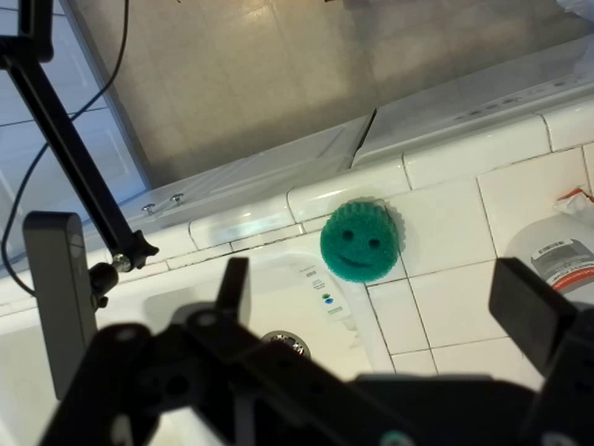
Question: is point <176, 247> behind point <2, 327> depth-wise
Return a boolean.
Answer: false

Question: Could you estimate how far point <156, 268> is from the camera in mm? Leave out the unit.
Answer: 692

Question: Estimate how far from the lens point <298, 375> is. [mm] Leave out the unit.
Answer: 88

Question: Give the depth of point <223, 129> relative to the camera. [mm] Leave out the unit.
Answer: 1565

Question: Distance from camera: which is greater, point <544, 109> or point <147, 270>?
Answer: point <147, 270>

